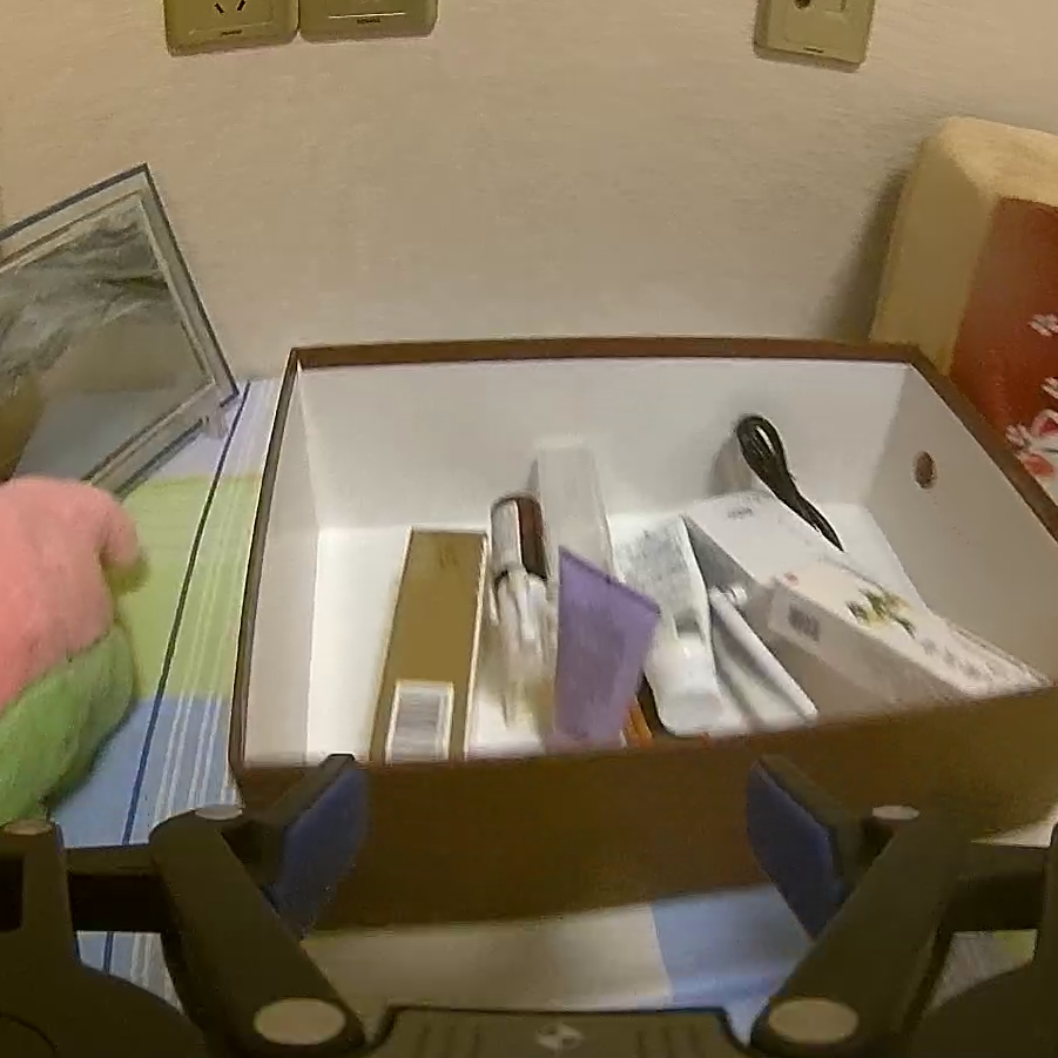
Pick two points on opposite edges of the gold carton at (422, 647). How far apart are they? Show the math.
Physical size: about 3.6 cm
Endpoints: (387, 644), (475, 652)
Apparent size = sqrt((475 - 387)^2 + (652 - 644)^2) = 88 px
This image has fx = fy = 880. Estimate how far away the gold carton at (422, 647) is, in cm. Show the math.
Depth = focal length * physical size / apparent size = 880 * 3.6 / 88 = 36.0 cm
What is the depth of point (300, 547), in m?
0.410
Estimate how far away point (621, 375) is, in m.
0.441
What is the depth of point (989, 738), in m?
0.282
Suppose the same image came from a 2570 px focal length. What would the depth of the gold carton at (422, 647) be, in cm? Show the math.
Depth = focal length * physical size / apparent size = 2570 * 3.6 / 88 = 105.1 cm
